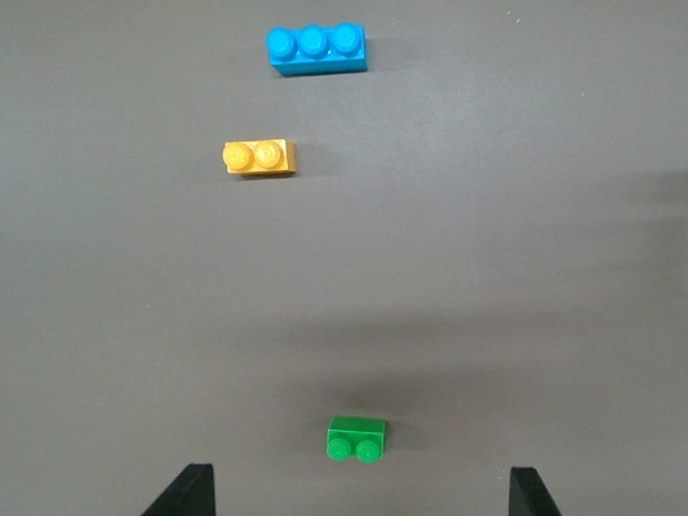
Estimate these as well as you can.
**Ranking the objects by how close they appear to the image's bottom edge, closest first, does the yellow block near column 244, row 156 rank above the green brick near column 356, row 437?**
no

**If the picture were rotated 90 degrees clockwise, would the yellow block near column 244, row 156 appear below or above the green brick near column 356, row 437?**
above

**To crop away whatever lies beyond the green brick near column 356, row 437, on the side opposite the yellow block near column 244, row 156, which edge of the image would you trim, left or right?**
right

